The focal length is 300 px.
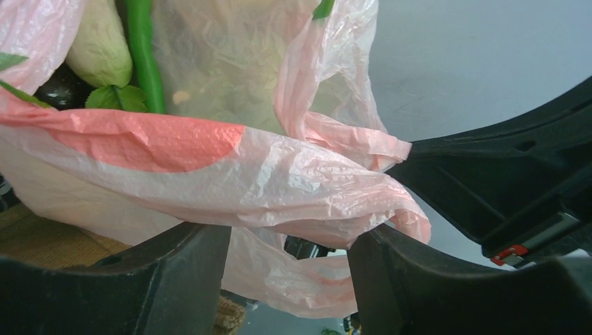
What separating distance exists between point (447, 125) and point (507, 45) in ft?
0.508

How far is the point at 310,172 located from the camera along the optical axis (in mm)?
96

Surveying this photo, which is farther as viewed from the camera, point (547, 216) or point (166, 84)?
point (166, 84)

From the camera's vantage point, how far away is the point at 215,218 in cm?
9.8

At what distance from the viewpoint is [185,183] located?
0.094 m

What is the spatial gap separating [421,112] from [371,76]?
4.77 inches

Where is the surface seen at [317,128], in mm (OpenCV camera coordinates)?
(12, -19, 136)

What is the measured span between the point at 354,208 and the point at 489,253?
132mm

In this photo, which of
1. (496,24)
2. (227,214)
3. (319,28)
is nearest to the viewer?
(227,214)

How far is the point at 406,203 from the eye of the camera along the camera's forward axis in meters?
0.100

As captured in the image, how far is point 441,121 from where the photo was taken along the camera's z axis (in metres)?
0.570

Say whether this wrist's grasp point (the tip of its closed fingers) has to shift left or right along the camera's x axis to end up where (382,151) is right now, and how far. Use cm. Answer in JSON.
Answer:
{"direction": "right", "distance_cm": 5.1}

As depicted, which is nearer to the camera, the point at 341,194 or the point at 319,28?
the point at 341,194

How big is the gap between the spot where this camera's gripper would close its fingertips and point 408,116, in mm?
522

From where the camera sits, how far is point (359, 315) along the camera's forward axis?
0.369 feet

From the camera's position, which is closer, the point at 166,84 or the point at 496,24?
the point at 166,84

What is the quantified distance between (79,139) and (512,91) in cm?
60.7

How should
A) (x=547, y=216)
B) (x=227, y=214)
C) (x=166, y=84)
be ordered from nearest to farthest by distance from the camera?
(x=227, y=214) < (x=547, y=216) < (x=166, y=84)

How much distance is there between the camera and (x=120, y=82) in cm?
25.5

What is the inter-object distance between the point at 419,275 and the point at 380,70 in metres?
0.593

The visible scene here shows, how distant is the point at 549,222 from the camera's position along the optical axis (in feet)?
0.503

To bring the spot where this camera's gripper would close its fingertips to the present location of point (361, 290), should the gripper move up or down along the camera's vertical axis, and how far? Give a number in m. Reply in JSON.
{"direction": "down", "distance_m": 0.026}

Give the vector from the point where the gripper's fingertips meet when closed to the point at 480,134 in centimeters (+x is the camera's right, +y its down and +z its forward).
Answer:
(11.4, -3.9, 2.7)

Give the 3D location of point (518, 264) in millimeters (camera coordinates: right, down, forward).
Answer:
(129, 54, 169)

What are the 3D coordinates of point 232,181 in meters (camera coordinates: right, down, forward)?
(-0.018, 0.003, 0.093)

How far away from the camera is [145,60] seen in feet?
0.856

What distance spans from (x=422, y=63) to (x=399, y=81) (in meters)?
0.049
